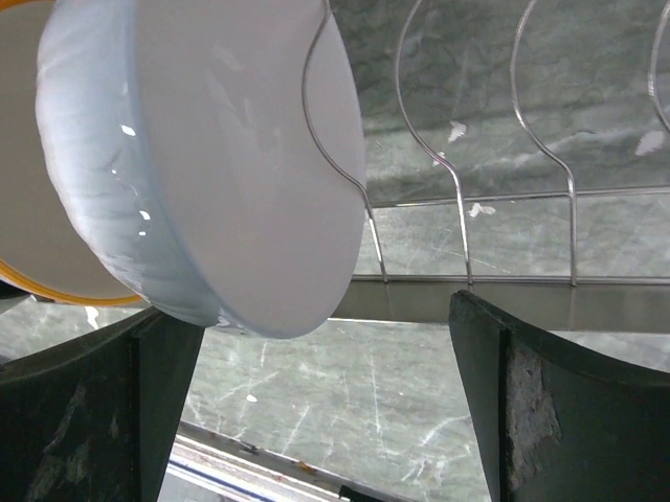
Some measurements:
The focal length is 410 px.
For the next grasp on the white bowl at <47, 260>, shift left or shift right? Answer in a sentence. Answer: I'm going with left.
